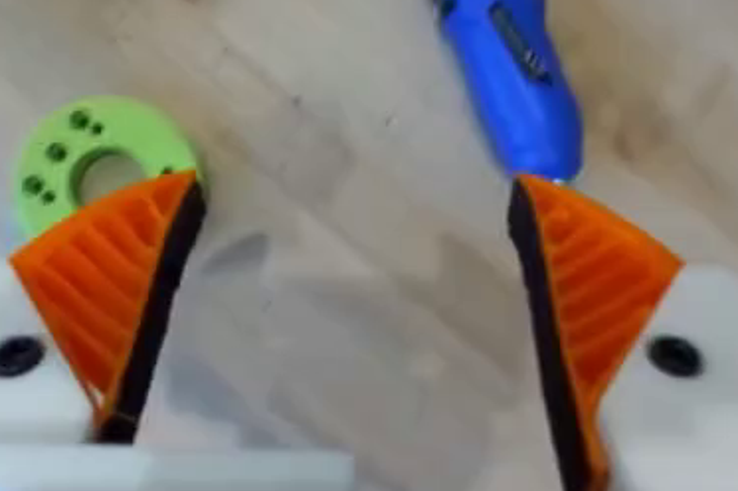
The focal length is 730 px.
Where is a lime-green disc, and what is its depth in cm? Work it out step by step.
Position in the image: (105, 125)
Endpoints: (16, 182), (177, 127)
Span in the image = sqrt((177 - 16)**2 + (182 - 127)**2) = 170 px
Actual span ~ 8.0 cm
Depth = focal length * actual span / span in the image = 730 * 8.0 / 170 = 34.4 cm
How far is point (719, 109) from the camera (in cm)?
41.9
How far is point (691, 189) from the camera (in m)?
0.409
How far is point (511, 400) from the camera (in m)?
0.381
